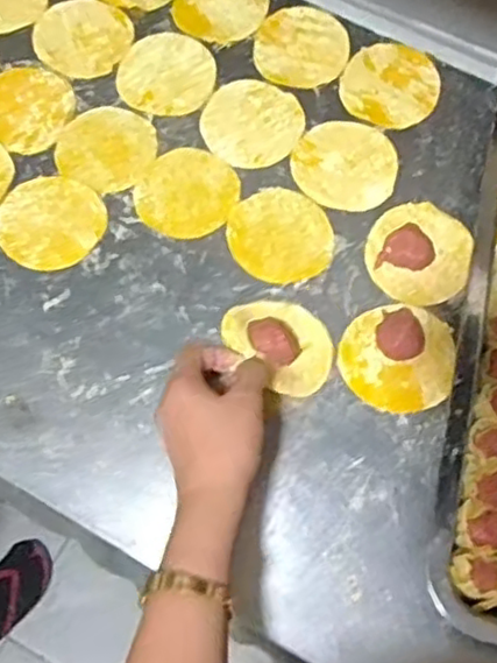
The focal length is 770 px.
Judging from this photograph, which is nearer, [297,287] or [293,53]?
[297,287]

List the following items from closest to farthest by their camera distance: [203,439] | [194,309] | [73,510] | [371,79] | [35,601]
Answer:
1. [203,439]
2. [73,510]
3. [194,309]
4. [371,79]
5. [35,601]

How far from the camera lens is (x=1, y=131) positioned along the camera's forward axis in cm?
61.6

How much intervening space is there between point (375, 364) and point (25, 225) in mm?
287

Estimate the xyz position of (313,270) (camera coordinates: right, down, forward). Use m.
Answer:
(0.050, -0.047, 0.589)

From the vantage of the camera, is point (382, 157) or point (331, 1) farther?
point (331, 1)

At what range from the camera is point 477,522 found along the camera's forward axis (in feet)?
1.610

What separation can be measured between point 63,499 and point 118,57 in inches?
14.60

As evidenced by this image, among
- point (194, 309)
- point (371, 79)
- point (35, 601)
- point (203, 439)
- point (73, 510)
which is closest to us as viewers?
point (203, 439)

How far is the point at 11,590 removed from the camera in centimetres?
122.6

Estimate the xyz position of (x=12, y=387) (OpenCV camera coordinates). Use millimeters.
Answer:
(-168, 40, 542)

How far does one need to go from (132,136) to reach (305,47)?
17.3 centimetres

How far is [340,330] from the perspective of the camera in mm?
569

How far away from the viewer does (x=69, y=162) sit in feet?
2.008

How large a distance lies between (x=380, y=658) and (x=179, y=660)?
6.97 inches

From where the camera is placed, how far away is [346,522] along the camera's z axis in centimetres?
51.6

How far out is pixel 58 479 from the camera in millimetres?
523

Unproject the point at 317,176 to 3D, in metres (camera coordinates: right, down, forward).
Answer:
(0.055, -0.125, 0.616)

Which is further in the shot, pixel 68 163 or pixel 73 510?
pixel 68 163

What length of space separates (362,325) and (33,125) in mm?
313

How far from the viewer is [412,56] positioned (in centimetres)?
66.3

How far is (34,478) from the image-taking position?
1.711ft

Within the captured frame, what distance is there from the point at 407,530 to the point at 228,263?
0.762 feet
